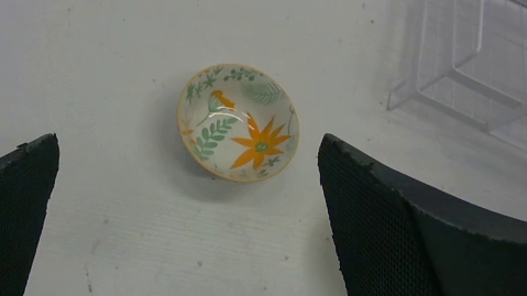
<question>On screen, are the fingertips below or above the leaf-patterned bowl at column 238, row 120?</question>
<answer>Below.</answer>
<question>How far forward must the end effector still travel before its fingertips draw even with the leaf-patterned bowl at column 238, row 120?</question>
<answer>Roughly 20.3 cm.</answer>
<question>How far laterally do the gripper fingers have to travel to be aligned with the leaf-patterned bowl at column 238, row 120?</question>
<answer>4.2 cm to the right.</answer>
